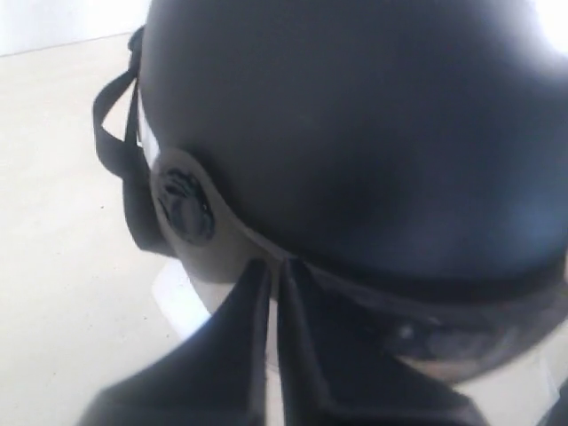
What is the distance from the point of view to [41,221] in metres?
0.48

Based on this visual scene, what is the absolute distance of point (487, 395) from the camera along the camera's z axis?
47.7 cm

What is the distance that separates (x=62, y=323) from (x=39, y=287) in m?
0.05

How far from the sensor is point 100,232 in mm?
491

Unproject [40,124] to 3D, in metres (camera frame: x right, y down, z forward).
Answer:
(-0.303, -0.086, 0.551)

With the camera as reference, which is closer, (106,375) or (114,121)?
(106,375)

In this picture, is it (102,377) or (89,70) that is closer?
(102,377)

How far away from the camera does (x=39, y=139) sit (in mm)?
539

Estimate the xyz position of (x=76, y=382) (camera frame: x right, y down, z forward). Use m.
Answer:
(-0.189, 0.173, 0.405)

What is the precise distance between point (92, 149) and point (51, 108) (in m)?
0.08

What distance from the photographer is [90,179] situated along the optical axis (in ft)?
1.72

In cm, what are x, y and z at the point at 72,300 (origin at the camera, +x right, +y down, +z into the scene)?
(-21.2, 10.8, 44.4)

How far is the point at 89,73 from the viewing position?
24.34 inches

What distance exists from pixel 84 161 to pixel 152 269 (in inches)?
6.59

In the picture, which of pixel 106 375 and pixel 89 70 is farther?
pixel 89 70

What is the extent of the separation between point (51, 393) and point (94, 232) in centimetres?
16.5

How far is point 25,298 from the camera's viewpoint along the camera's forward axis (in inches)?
17.09

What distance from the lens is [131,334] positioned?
43.9cm

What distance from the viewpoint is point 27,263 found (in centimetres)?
45.4

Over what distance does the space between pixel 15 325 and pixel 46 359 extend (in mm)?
46

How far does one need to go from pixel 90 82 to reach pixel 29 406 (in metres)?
0.41
